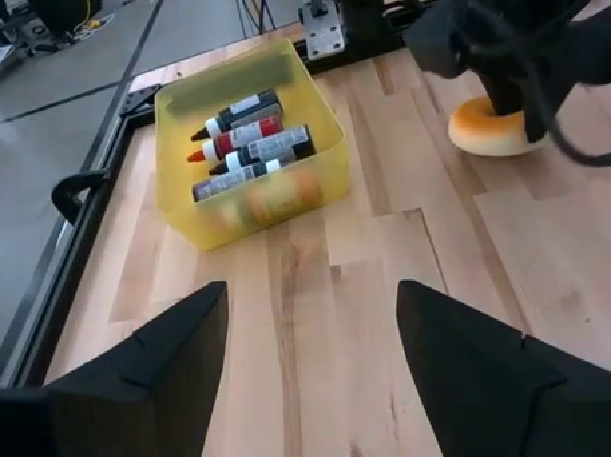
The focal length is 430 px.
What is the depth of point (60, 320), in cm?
42.8
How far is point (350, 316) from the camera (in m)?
0.336
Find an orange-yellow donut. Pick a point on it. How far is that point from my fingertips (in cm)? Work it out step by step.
Where the fingertips would meet: pixel (315, 296), depth ≈ 11.0 cm
Orange-yellow donut: pixel (487, 135), depth ≈ 38.0 cm
Ahead = object depth - fingertip depth = 38.0 - 11.0 = 27.0 cm
Right of the fingertips ≈ 17.7 cm
Down from the fingertips ≈ -9.4 cm
Distance = √(ahead² + right² + down²) = √(27.0² + 17.7² + (-9.4)²) = 33.6 cm
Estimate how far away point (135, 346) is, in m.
0.070
